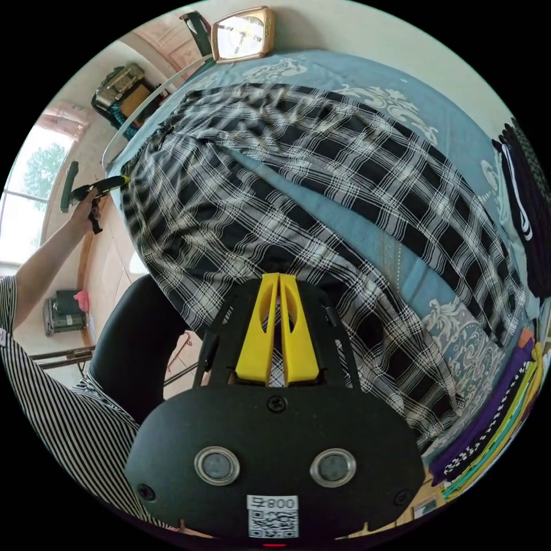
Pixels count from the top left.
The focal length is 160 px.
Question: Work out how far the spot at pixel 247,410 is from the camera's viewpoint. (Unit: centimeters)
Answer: 4.1 centimeters

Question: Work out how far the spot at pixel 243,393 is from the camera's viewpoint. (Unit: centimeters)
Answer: 4.6 centimeters

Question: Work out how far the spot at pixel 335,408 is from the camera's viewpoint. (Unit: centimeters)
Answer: 4.2 centimeters

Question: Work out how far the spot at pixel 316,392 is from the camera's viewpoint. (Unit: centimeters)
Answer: 4.7 centimeters

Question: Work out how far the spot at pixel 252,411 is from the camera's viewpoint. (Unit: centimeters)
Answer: 4.1 centimeters

